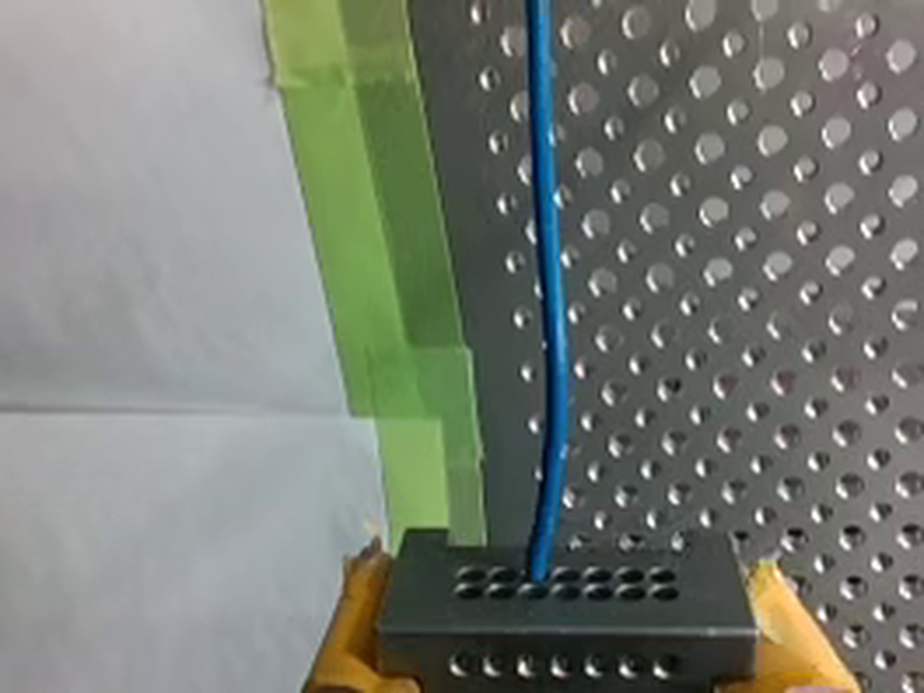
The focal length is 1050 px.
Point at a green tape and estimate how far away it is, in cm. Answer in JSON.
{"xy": [337, 40], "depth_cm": 35.6}
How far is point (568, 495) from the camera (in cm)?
39.9
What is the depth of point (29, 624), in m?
0.489
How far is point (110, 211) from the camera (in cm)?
39.8
